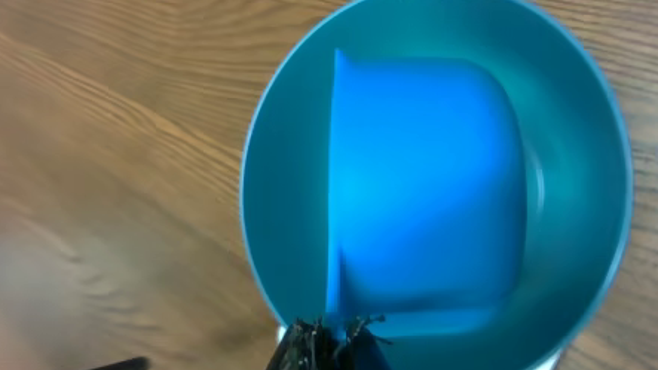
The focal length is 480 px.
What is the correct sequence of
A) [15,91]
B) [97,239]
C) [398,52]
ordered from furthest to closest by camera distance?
[15,91], [97,239], [398,52]

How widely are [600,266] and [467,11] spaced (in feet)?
0.368

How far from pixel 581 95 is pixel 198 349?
0.328 m

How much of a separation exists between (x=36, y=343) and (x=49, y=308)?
4.1 cm

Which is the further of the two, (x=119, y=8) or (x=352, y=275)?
(x=119, y=8)

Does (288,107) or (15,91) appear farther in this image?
(15,91)

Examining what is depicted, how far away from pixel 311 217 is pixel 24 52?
502 mm

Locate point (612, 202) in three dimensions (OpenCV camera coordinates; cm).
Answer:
(9.7, 0.6, 16.1)

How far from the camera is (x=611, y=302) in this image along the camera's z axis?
0.780 feet

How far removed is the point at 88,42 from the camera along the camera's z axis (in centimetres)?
50.3

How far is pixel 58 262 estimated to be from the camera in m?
0.492

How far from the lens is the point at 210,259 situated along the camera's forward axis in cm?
38.4

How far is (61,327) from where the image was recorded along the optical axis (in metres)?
0.478

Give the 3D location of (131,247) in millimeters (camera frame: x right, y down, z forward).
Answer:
(-176, 55, 435)

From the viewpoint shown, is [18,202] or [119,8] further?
[18,202]

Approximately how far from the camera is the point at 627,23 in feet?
0.800

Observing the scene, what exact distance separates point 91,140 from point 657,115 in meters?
0.471

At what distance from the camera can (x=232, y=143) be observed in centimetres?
38.2

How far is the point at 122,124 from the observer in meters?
0.459

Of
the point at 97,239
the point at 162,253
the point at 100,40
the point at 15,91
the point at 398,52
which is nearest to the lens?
the point at 398,52

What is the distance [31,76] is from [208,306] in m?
0.377

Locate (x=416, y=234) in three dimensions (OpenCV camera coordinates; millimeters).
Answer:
(19, 11, 106)

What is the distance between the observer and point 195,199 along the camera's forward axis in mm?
398
